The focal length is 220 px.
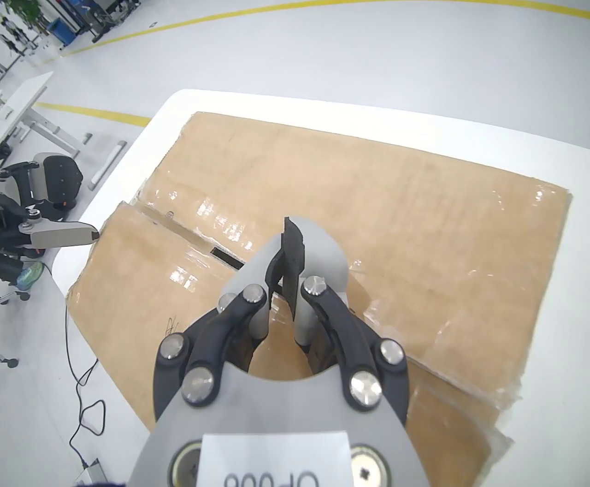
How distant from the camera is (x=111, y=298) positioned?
183 millimetres

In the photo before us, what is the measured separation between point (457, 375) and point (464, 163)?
0.375ft

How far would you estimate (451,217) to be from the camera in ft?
0.383

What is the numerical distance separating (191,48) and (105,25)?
2.992m

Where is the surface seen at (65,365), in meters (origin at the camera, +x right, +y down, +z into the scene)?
(-1.243, 0.745, 1.157)

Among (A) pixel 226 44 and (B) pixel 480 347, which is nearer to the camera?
(B) pixel 480 347

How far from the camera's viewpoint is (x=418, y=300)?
0.362 ft

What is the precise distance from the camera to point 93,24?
327.3 centimetres

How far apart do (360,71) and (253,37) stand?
3.645 feet

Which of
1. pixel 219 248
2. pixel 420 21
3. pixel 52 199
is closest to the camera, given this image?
pixel 219 248

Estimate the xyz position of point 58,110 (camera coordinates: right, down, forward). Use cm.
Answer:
(-307.5, -168.6, 275.9)

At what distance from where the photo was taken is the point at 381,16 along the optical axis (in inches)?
52.94

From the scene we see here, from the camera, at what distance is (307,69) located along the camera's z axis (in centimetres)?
138.5

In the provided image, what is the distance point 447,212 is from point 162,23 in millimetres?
4048

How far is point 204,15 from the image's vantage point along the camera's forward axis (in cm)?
226.0

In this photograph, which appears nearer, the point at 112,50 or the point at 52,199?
the point at 52,199

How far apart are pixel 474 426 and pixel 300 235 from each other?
11.5 cm

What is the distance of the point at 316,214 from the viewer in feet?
0.480

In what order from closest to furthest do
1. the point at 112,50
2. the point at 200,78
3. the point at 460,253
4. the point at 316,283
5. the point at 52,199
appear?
the point at 316,283, the point at 460,253, the point at 52,199, the point at 200,78, the point at 112,50

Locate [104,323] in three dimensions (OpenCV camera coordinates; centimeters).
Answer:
(-14.8, 7.3, 17.6)

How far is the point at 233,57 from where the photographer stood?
1729 millimetres

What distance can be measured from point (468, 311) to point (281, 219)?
0.117 m

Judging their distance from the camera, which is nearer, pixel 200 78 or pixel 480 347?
pixel 480 347
